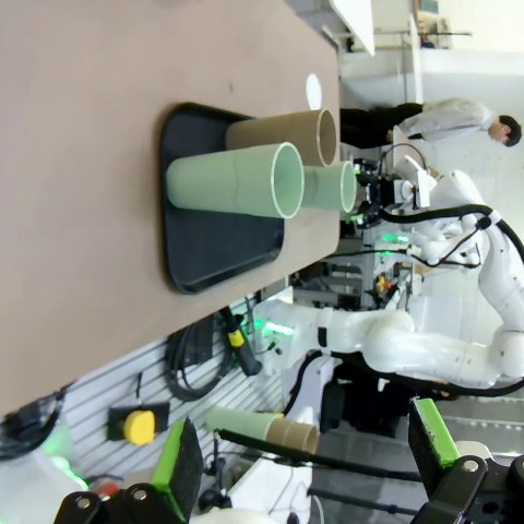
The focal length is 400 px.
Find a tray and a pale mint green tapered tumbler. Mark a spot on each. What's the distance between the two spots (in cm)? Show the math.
Tray: at (212, 248), depth ≈ 59.5 cm
Pale mint green tapered tumbler: at (251, 180), depth ≈ 41.8 cm
Offset across the image ≈ 9.7 cm
Depth offset = 59.5 - 41.8 = 17.7 cm
Distance = √(offset across the image² + depth offset²) = √(9.7² + 17.7²) = 20.2 cm
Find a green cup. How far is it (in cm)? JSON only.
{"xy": [331, 186], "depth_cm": 62.8}
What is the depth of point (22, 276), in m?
0.314
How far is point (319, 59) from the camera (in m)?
0.926
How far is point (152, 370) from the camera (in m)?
0.696
